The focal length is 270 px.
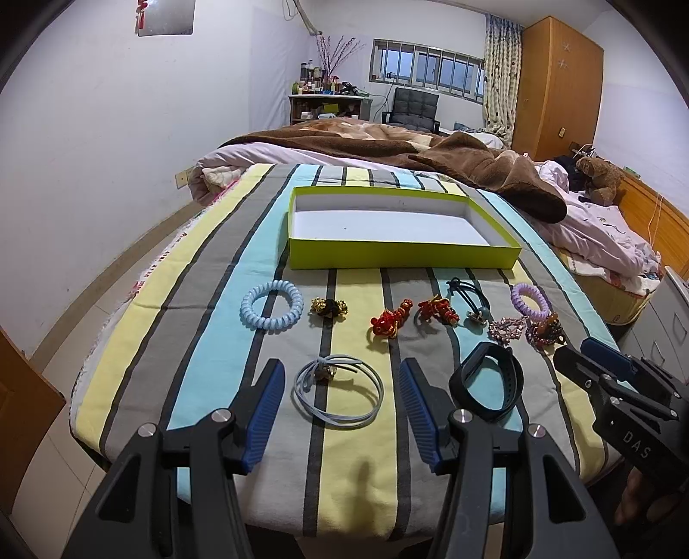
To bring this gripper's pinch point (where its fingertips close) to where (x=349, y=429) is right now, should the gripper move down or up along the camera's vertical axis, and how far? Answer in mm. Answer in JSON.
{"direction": "down", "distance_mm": 46}

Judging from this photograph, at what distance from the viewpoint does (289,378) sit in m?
0.17

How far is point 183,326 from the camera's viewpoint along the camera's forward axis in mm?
194

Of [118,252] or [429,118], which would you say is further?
[429,118]

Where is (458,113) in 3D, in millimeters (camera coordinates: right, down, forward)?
(1208, -1858, 2020)

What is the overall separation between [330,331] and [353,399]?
2.39 inches

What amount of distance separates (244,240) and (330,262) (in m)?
0.11

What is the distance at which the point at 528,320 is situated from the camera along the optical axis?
8.90 inches

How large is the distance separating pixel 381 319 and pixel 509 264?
8.41 inches

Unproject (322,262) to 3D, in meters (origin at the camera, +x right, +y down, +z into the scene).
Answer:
(-0.017, -0.032, 0.254)

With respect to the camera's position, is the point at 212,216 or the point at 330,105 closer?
the point at 212,216

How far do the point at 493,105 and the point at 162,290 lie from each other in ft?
9.58

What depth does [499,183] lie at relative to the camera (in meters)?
0.63

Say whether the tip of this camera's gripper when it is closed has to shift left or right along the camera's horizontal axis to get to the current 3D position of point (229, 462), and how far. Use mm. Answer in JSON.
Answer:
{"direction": "left", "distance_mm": 31}

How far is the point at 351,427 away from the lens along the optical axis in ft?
0.48

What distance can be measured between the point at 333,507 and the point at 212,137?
6.039ft

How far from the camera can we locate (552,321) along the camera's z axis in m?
0.20

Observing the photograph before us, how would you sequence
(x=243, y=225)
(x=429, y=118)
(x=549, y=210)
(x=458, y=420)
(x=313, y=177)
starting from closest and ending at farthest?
(x=458, y=420) → (x=243, y=225) → (x=313, y=177) → (x=549, y=210) → (x=429, y=118)

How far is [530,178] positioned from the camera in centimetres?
56.0

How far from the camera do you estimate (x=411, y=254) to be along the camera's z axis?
25.7 centimetres

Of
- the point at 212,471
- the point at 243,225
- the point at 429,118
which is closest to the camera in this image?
the point at 212,471

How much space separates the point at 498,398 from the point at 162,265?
1.133ft

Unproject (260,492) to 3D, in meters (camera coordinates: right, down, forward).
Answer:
(-0.044, 0.109, 0.112)

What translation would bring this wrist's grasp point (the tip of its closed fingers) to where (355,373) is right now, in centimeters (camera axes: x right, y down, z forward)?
(1.1, 1.9, 4.6)

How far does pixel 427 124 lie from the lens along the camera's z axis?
2058 millimetres

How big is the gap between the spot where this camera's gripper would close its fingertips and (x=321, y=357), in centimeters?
4.3

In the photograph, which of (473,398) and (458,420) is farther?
(473,398)
